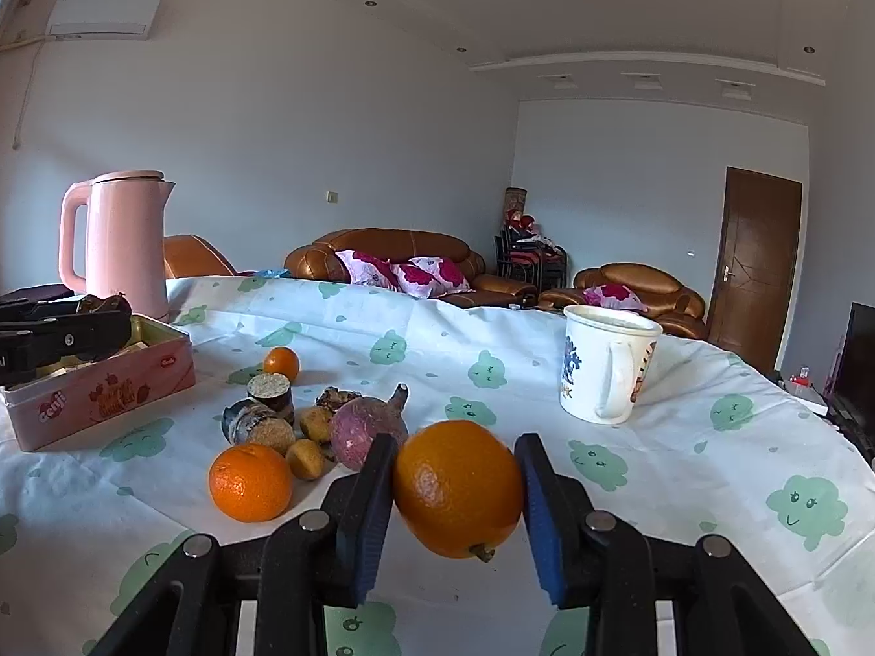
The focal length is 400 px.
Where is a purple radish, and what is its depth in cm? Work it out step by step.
Pixel: (367, 417)
Edges: (331, 447), (402, 408)
Apparent size = √((402 − 331)² + (447 − 408)²) = 81 px
True size ≈ 5.1 cm
Depth = focal length × true size ÷ apparent size = 400 × 5.1 ÷ 81 = 25.2 cm
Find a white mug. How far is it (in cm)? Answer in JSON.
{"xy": [608, 347], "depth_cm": 32.4}
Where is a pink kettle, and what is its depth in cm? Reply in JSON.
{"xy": [126, 203], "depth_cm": 37.5}
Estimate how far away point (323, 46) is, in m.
2.400
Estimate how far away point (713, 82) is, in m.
2.553
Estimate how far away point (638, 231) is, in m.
3.849
